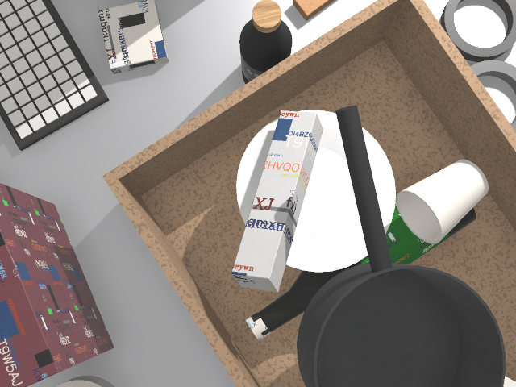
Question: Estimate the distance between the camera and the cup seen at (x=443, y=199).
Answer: ~0.890 m

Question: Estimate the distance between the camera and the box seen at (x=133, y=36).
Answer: ~1.039 m

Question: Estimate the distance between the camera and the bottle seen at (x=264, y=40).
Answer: ~0.873 m

